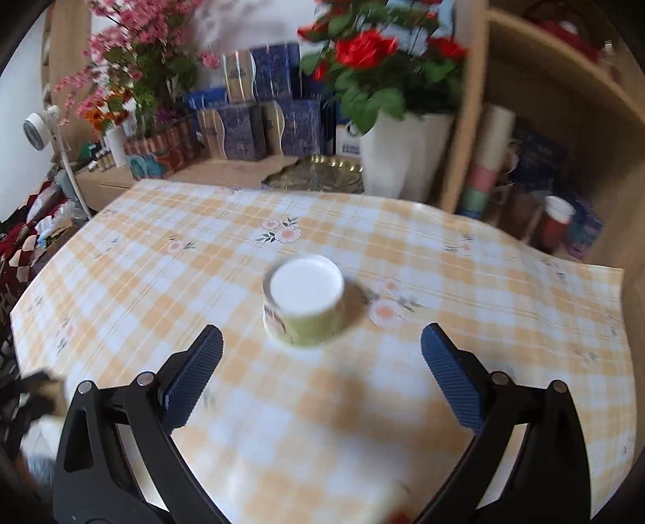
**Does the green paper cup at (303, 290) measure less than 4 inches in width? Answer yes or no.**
Yes.

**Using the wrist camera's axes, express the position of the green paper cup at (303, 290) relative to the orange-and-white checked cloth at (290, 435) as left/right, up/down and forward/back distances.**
0.4 inches to the right / 4.6 inches up / 2.0 inches forward.

